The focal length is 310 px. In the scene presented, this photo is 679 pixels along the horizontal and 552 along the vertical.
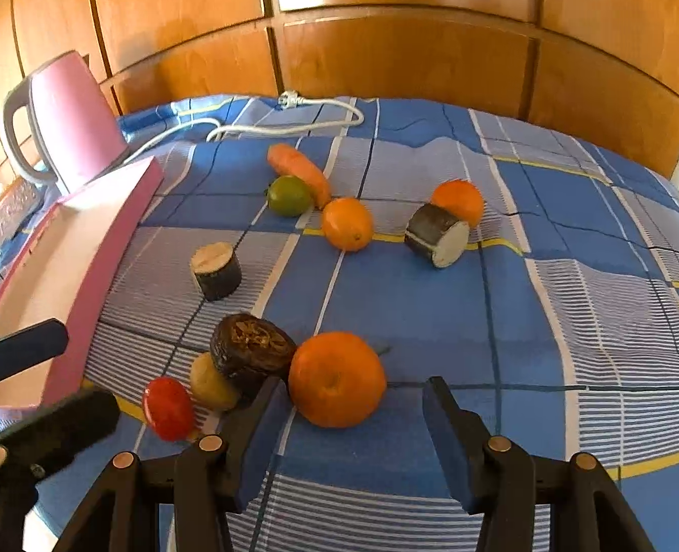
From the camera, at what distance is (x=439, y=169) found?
0.876 ft

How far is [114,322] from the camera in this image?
0.583 ft

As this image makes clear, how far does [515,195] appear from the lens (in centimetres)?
24.3

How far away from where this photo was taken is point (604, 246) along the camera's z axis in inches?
7.63

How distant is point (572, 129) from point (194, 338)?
585 millimetres

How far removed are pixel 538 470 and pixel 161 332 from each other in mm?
200

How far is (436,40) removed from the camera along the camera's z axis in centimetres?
34.1

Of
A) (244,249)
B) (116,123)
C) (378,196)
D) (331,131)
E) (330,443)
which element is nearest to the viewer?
(330,443)

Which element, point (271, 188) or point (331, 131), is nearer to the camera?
point (271, 188)

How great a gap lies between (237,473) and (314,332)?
102 millimetres

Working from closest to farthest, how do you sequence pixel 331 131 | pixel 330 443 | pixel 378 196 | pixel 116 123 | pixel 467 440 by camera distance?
pixel 467 440, pixel 330 443, pixel 378 196, pixel 331 131, pixel 116 123

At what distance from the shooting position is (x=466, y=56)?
347 mm

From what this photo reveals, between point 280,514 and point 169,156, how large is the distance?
15.34 inches

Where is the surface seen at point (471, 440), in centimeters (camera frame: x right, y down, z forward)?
(3.7, 4.6, 7.3)

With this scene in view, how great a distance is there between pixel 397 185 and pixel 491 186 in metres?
0.09

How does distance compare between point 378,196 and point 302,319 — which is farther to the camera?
point 378,196

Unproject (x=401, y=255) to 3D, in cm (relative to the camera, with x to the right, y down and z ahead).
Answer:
(4.0, -1.3, 19.9)

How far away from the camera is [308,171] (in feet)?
0.83

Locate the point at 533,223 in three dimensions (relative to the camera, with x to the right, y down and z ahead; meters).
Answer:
(0.157, -0.046, 0.216)

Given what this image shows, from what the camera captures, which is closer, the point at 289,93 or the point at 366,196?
the point at 366,196

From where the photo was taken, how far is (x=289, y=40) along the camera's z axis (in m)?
0.38

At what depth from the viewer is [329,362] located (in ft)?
0.38

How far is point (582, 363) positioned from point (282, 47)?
534 millimetres
